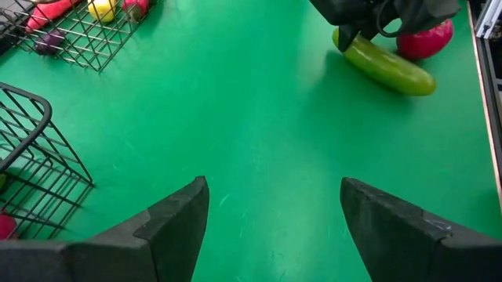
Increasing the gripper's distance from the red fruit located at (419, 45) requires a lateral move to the left.
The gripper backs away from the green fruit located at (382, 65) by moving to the left.
